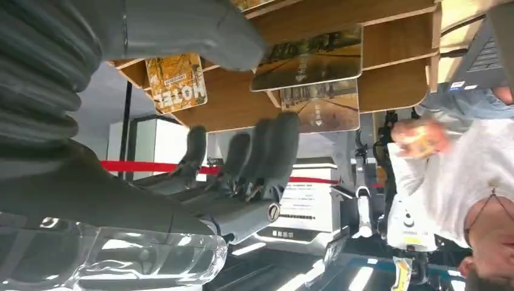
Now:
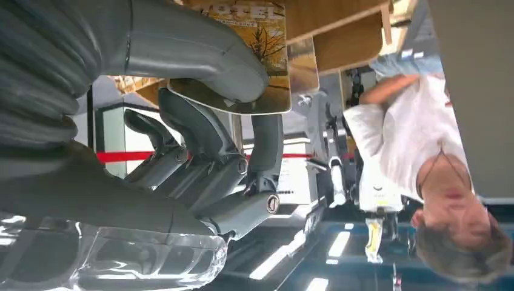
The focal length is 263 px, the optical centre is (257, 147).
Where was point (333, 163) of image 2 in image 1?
[361, 193]
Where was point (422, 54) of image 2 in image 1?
[475, 86]
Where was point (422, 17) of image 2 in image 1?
[481, 47]
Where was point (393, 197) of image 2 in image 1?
[425, 236]
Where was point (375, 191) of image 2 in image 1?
[405, 227]
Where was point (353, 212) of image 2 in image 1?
[380, 247]
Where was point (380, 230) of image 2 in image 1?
[409, 271]
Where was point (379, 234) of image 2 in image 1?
[407, 275]
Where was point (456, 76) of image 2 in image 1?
out of view
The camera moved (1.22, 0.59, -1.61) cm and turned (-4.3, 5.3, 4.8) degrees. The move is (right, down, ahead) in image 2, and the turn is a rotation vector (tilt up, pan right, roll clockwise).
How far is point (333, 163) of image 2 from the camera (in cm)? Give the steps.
Match in image 1: (361, 193)
Lens distortion: small
With the camera's turn undone = (361, 193) rotated by (4.3, -5.3, -4.8) degrees = (336, 164)
Parallax in x = 336 - 333 = 3 px, too small to triangulate
Depth ≈ 198.1 cm
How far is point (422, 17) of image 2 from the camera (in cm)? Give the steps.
Match in image 1: (481, 47)
Lens distortion: small
With the camera's turn undone = (481, 47) rotated by (4.3, -5.3, -4.8) degrees = (439, 15)
Parallax in x = 439 - 422 = 17 px
Pixels from centre = 439 - 257 = 182 px
Depth = (focal length × move right - pixels from centre × move ahead) / parallax = (263 × 1.22 - 182 × (-1.61)) / 17 = (320.86 - (-293.02)) / 17 = 613.88 / 17 = 36.1 cm
